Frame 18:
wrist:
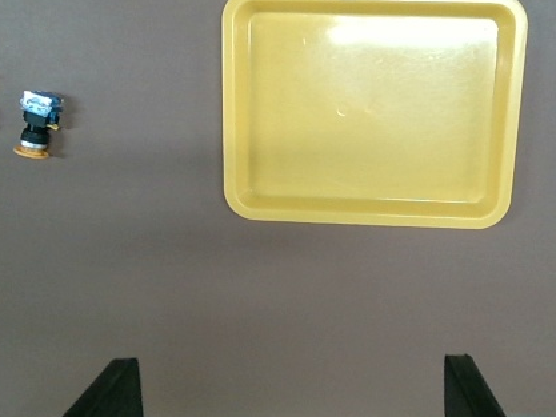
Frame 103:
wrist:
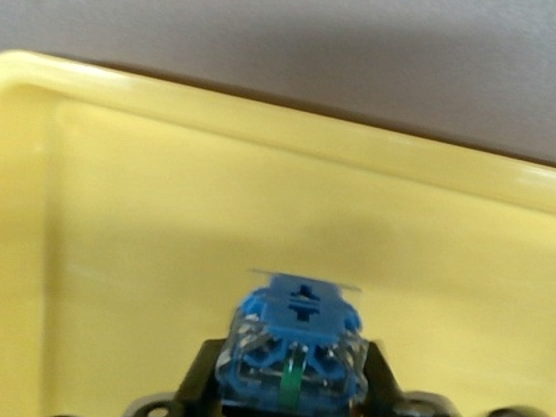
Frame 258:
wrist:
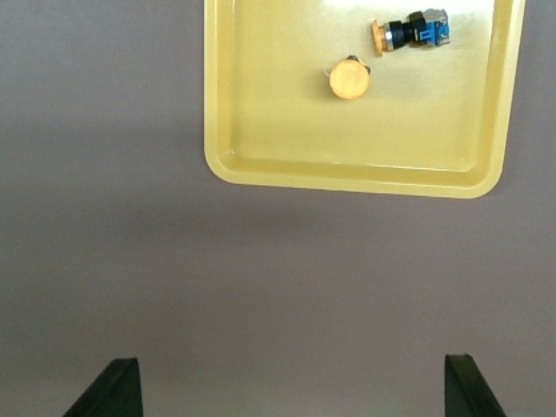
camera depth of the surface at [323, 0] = 546 mm.
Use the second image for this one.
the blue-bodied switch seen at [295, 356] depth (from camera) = 122 mm.
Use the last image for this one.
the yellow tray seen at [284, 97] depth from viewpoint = 584 mm.
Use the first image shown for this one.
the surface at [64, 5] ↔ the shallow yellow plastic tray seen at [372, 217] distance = 439 mm.
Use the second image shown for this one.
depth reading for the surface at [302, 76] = 219 mm.
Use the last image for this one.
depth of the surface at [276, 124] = 595 mm.
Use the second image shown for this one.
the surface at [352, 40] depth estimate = 208 mm.
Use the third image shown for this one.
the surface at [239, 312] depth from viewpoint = 671 mm.
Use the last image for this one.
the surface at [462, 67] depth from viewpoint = 544 mm.
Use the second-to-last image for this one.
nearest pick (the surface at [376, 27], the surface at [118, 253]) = The surface at [376, 27].
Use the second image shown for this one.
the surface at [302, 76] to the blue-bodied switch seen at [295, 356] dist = 133 mm.
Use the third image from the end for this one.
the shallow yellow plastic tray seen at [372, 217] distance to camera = 597 mm.
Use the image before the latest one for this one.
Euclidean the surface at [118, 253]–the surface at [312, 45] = 148 mm.
